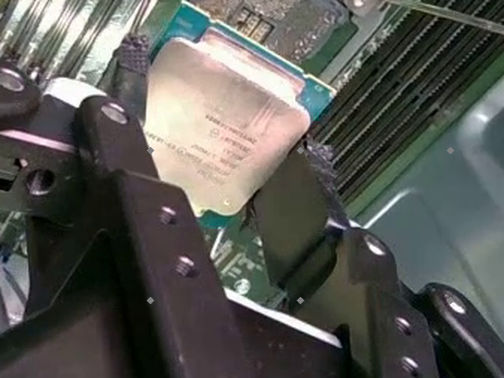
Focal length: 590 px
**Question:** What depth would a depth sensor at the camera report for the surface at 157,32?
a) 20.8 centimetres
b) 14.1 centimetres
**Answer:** a

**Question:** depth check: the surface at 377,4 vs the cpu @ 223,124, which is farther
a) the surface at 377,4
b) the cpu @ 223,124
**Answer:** a

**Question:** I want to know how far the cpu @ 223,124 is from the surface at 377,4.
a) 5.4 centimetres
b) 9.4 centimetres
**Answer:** b

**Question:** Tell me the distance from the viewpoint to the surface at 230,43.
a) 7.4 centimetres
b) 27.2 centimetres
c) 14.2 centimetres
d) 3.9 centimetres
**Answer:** c

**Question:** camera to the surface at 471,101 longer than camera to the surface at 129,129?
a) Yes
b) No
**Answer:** a

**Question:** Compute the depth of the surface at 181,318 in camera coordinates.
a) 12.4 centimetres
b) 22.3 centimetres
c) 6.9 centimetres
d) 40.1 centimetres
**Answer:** c

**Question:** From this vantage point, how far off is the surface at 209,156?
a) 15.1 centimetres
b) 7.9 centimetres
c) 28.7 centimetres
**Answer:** a

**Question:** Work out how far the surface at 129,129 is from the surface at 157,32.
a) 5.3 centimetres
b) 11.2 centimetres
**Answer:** b

